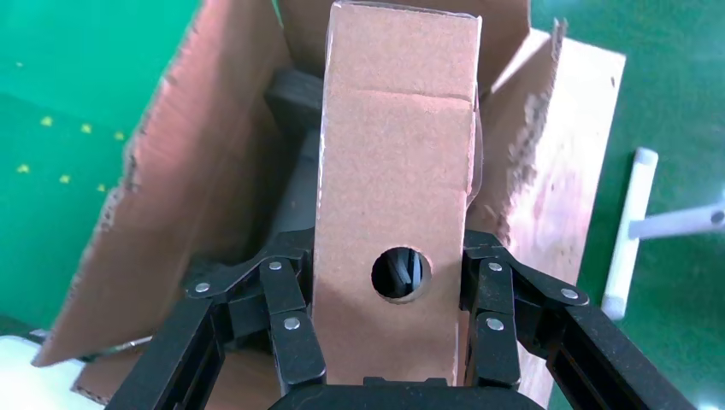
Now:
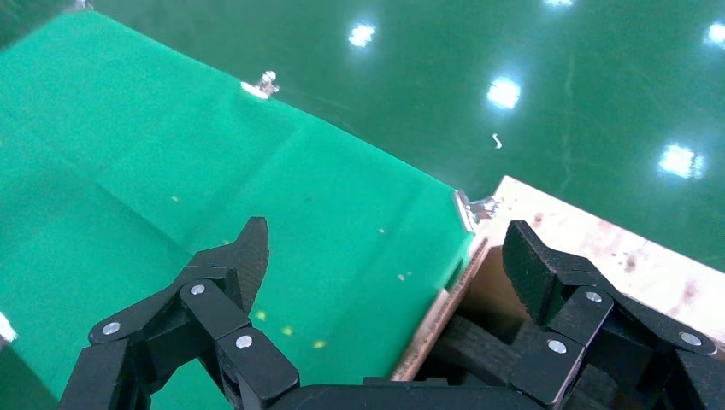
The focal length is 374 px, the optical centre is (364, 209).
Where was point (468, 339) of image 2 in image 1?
[290, 86]
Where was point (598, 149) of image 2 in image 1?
out of view
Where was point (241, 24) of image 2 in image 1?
out of view
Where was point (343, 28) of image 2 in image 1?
out of view
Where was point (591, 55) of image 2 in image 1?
out of view
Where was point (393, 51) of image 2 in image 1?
out of view
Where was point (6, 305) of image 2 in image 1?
out of view
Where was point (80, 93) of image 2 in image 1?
out of view
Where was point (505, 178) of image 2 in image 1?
out of view
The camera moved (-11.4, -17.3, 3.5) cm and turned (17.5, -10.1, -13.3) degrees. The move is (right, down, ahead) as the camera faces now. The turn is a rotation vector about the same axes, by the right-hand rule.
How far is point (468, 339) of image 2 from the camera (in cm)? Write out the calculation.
In image 1: (290, 86)
Lens distortion: small
Without the rotation = (290, 86) rotated by (-17.5, 10.1, 13.3) degrees = (374, 199)
Parallax in y = 199 − 339 = -140 px
Pixels from centre = 199 − 209 = -10 px
Depth = (focal length × move down − pixels from centre × move ahead) / parallax = (374 × (-17.3) − (-10) × 3.5) / (-140) = (-6470.2 − (-35)) / (-140) = -6435.2 / (-140) = 46.0 cm
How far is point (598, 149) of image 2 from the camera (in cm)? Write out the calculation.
In image 1: out of view, so can't triangulate
Depth ≈ 58.3 cm
